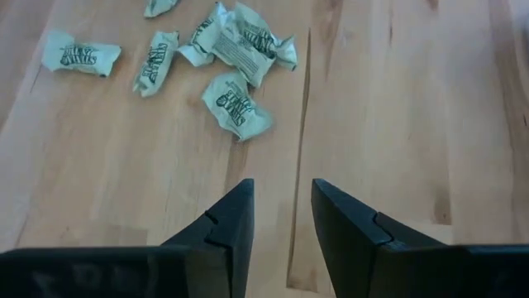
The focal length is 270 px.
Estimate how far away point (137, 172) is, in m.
0.176
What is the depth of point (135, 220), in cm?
16.8
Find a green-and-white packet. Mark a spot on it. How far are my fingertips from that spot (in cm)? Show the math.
Where the fingertips would meet: pixel (288, 194), depth ~ 10.9 cm
Green-and-white packet: pixel (150, 79), depth ~ 18.4 cm
Ahead = object depth - fingertip depth = 18.4 - 10.9 = 7.5 cm
Right of the fingertips ~ -8.8 cm
Down from the fingertips ~ -6.6 cm
Distance = sqrt(ahead**2 + right**2 + down**2) = sqrt(7.5**2 + (-8.8)**2 + (-6.6)**2) = 13.3 cm
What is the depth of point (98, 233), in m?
0.168
